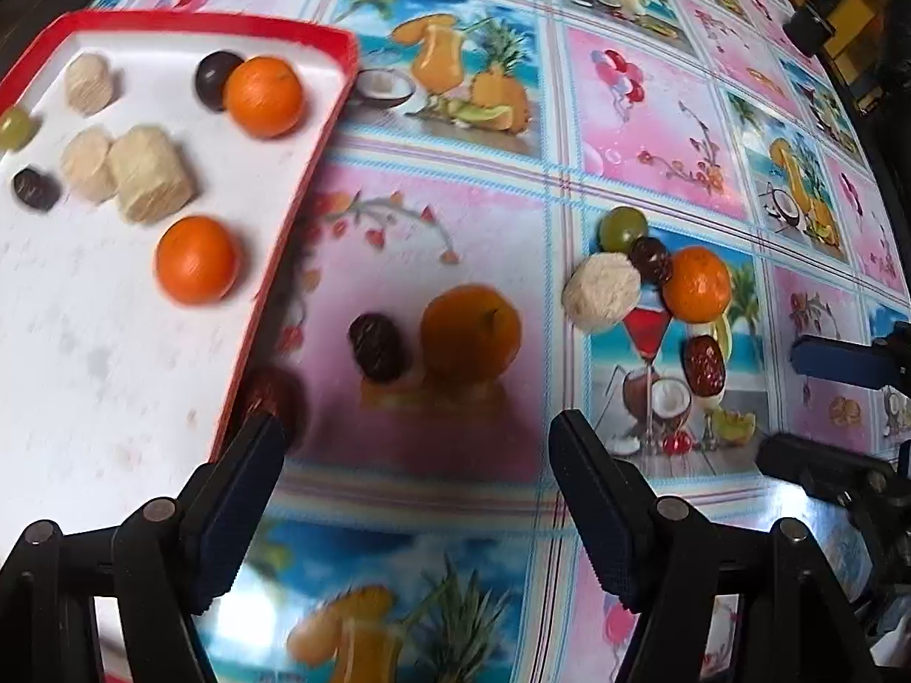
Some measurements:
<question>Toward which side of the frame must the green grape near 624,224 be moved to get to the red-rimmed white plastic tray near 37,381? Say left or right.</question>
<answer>left</answer>
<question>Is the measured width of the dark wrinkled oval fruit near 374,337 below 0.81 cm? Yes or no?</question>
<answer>no</answer>
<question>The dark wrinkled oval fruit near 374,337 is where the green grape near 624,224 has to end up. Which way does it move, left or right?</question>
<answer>left</answer>
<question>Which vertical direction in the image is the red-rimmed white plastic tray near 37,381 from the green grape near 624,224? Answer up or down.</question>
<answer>down</answer>
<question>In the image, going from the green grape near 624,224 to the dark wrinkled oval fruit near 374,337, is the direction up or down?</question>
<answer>down</answer>
